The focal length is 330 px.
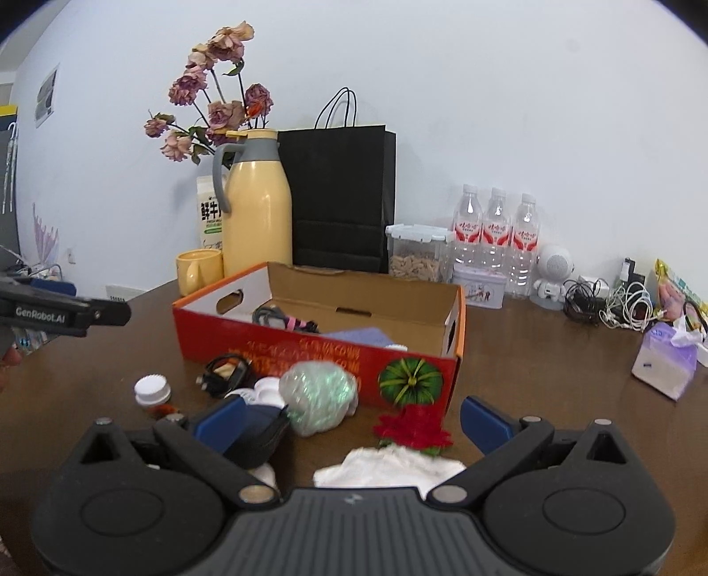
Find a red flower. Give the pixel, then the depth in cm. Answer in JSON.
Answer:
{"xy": [413, 427], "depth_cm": 25.1}

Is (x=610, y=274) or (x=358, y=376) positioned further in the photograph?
(x=610, y=274)

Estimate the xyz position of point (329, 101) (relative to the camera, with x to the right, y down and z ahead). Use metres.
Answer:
(-0.061, -0.517, 0.659)

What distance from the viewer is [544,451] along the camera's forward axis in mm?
76

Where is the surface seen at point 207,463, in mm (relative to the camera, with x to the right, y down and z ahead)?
(-34, 33, 65)

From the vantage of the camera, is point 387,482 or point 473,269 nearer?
point 387,482

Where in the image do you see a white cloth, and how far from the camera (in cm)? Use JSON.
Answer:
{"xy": [389, 468], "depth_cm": 22.5}

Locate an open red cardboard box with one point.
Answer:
(310, 355)

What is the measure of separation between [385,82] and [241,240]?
483 millimetres

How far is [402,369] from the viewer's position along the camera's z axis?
28.8 cm

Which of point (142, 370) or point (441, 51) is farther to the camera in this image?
point (441, 51)

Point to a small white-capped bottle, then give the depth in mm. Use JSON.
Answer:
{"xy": [153, 390], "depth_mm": 291}

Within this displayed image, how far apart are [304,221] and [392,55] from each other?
453 millimetres

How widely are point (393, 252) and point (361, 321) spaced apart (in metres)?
0.19

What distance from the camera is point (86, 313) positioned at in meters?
0.16

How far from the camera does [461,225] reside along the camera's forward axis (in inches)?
25.20

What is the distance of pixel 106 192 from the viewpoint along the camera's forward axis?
0.99m

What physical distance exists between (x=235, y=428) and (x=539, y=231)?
0.68 m

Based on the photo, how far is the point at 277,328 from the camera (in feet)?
1.03

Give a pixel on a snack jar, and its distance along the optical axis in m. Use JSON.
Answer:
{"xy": [416, 259], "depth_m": 0.610}

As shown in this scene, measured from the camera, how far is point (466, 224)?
63.7cm

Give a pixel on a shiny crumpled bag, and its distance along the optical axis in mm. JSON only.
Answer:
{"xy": [318, 392], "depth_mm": 261}

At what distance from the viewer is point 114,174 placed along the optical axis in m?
0.94
